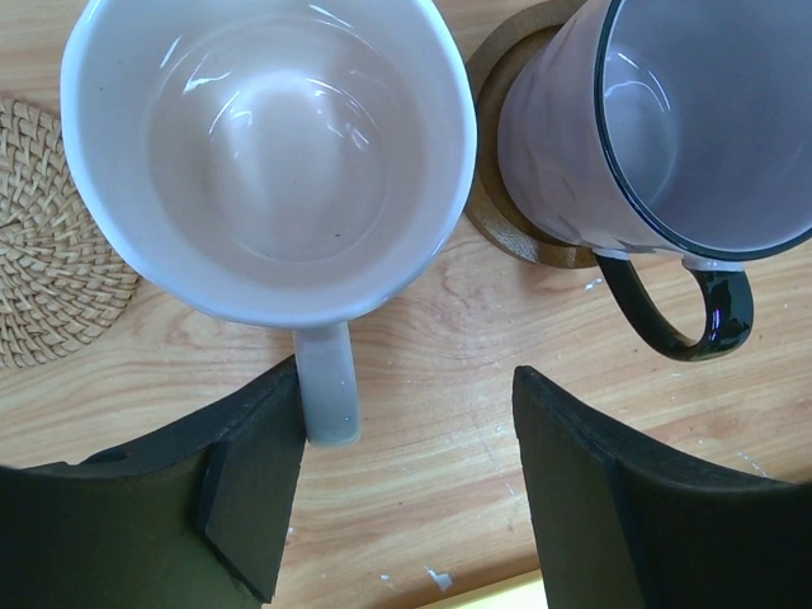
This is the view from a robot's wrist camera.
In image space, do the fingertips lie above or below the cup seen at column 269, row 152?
below
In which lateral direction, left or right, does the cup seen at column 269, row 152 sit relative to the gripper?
left
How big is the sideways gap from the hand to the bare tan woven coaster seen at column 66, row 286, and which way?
left: 0.132 m
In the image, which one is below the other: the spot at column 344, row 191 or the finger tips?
the finger tips
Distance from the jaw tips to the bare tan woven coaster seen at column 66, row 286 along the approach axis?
about 0.041 m
